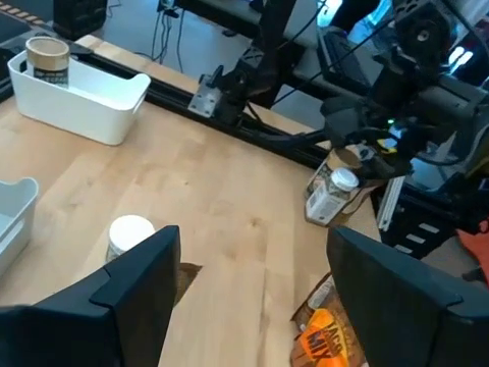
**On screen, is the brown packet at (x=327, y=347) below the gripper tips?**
yes

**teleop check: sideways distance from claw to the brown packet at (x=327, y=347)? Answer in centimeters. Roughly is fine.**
11 right

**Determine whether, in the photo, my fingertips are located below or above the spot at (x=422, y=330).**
above

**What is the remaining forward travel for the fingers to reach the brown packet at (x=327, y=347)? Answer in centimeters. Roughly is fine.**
19

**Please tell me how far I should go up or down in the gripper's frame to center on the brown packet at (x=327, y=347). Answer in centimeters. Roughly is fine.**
24 down

